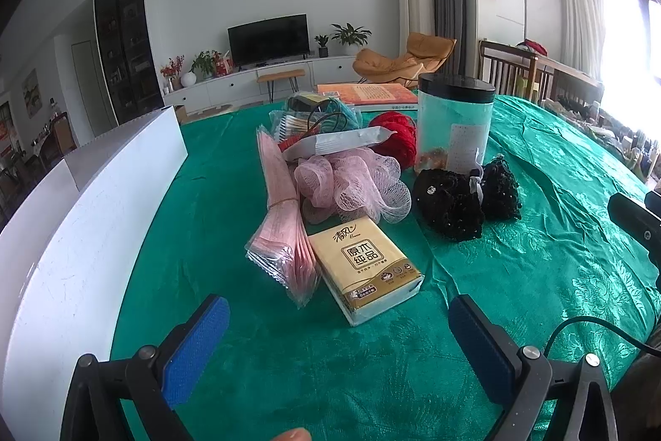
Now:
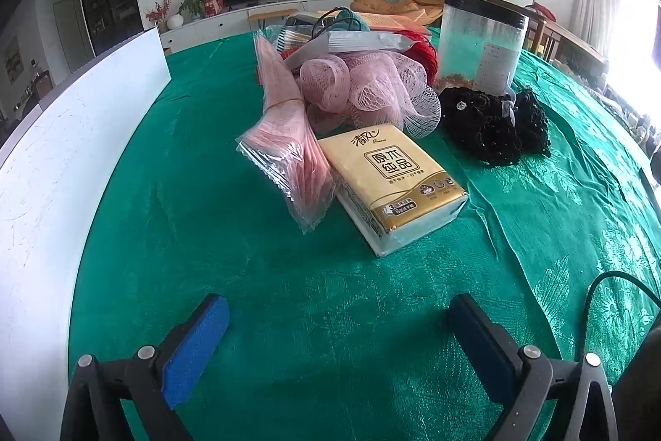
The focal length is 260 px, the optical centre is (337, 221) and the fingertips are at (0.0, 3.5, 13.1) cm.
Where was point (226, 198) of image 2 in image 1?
[240, 279]
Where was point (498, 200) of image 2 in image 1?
[460, 272]
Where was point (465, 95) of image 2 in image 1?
[436, 179]
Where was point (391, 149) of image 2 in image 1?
[363, 242]
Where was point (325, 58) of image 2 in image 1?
[313, 161]
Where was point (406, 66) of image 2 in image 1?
[379, 164]
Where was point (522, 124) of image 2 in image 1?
[490, 196]
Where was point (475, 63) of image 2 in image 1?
[447, 142]
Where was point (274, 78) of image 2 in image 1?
[274, 177]
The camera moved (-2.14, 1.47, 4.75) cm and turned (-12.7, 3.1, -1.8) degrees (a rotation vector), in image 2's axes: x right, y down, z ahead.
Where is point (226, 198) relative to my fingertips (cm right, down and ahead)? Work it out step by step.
Same point in image 1: (240, 279)
Lens distortion: too large to triangulate
Estimated depth ≈ 15.2 cm
Right of the camera ≈ -6.9 cm
Down from the camera ≈ -1.4 cm
From the fingertips = (right, down, depth) - fingertips = (-6.9, -1.4, 15.2) - (0.0, 3.5, 13.1) = (-6.9, -4.9, 2.1) cm
Is that point where the fingertips would close? no
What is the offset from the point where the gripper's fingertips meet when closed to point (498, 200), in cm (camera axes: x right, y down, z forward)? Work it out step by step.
Same point in image 1: (460, 272)
Lens distortion: too large to triangulate
Estimated depth ≈ 15.1 cm
Right of the camera ≈ 10.9 cm
Down from the camera ≈ -1.4 cm
From the fingertips = (right, down, depth) - fingertips = (10.9, -1.4, 15.1) - (0.0, 3.5, 13.1) = (10.9, -4.9, 2.0) cm
Is that point where the fingertips would close? no
